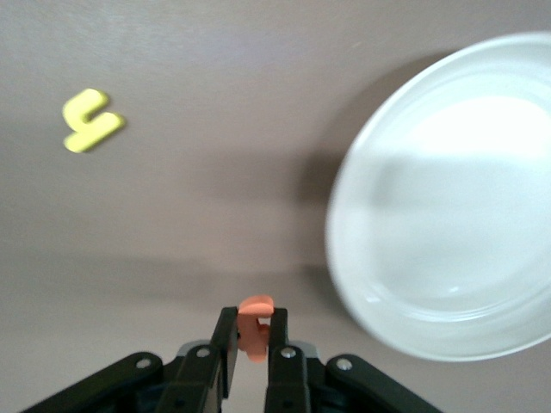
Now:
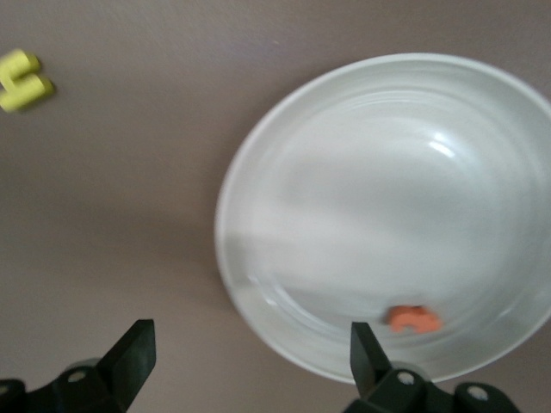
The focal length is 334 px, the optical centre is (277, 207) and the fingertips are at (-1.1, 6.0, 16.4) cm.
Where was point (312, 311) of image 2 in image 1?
[412, 301]
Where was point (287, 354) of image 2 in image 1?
[406, 348]
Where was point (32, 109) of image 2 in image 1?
[101, 146]
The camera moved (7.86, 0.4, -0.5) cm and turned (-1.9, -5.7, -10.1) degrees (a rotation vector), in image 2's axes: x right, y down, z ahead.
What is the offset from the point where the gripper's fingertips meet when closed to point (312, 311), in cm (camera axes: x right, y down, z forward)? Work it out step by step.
In image 1: (412, 301)
Lens distortion: small
Corrected for the turn = (412, 301) rotated by (1.9, 5.7, 10.1) degrees = (432, 319)
Disparity in x = 432 − 312 = 120 px
Pixels from centre = 432 − 277 = 155 px
Depth = (focal length × move right − pixels from centre × move ahead) ÷ disparity = (334 × 7.86 − 155 × (-0.5)) ÷ 120 = (2625.24 − (-77.5)) ÷ 120 = 2702.74 ÷ 120 = 22.5 cm
Right of the camera = (x − centre x) × depth ÷ focal length = (312 − 277) × 22.5 ÷ 334 = 2.4 cm
Down from the camera = (y − centre y) × depth ÷ focal length = (311 − 207) × 22.5 ÷ 334 = 7.0 cm
Offset = (right, down, depth) − fingertips = (2.4, 7.0, 22.5) − (-1.1, 6.0, 16.4) = (3.5, 1.0, 6.1) cm
Is that point where the fingertips would close? no
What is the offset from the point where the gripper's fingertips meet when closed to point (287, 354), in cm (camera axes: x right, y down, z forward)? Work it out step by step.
In image 1: (406, 348)
Lens distortion: small
Corrected for the turn = (406, 348) rotated by (1.9, 5.7, 10.1) degrees = (416, 364)
Disparity in x = 416 − 287 = 129 px
Pixels from centre = 416 − 277 = 139 px
Depth = (focal length × move right − pixels from centre × move ahead) ÷ disparity = (334 × 7.86 − 139 × (-0.5)) ÷ 129 = (2625.24 − (-69.5)) ÷ 129 = 2694.74 ÷ 129 = 20.9 cm
Right of the camera = (x − centre x) × depth ÷ focal length = (287 − 277) × 20.9 ÷ 334 = 0.6 cm
Down from the camera = (y − centre y) × depth ÷ focal length = (354 − 207) × 20.9 ÷ 334 = 9.2 cm
Offset = (right, down, depth) − fingertips = (0.6, 9.2, 20.9) − (-1.1, 6.0, 16.4) = (1.7, 3.2, 4.5) cm
Is that point where the fingertips would close? no
